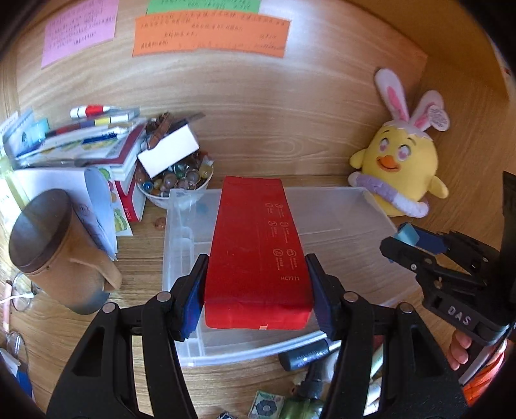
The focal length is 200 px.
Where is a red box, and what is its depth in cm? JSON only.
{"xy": [258, 285], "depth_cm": 9.0}
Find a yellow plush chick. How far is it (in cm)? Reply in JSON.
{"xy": [398, 163], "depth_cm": 26.2}
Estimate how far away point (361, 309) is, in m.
0.06
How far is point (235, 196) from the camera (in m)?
0.15
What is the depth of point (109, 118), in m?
0.17
